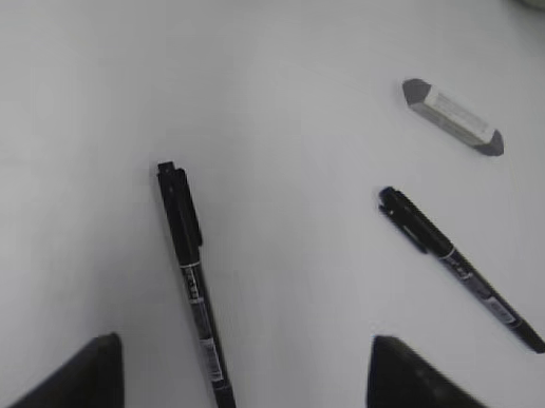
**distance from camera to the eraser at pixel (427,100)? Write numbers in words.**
Twenty-seven centimetres.

